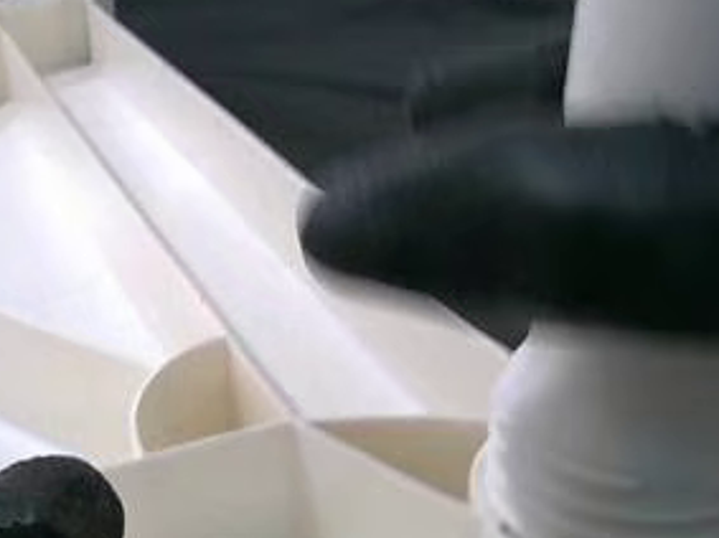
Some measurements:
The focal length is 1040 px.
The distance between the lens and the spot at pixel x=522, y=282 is 126 millimetres.
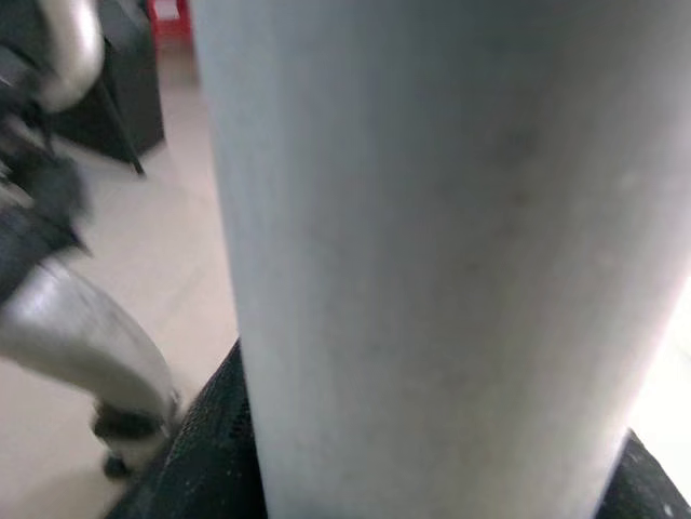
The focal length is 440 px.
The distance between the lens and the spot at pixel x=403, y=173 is 42 millimetres.
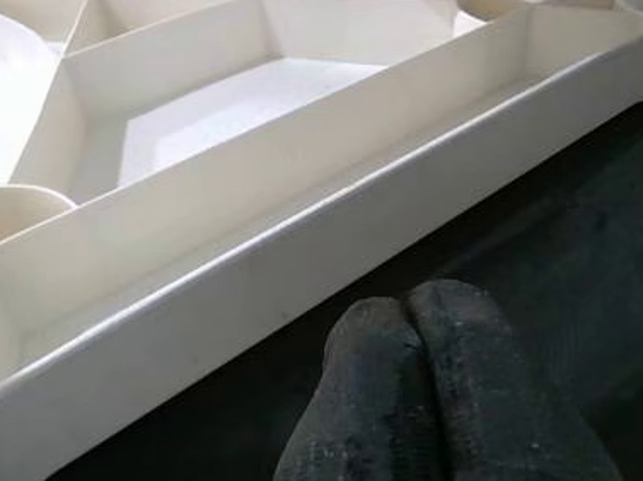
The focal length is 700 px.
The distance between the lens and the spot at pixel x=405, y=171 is 187 millimetres.
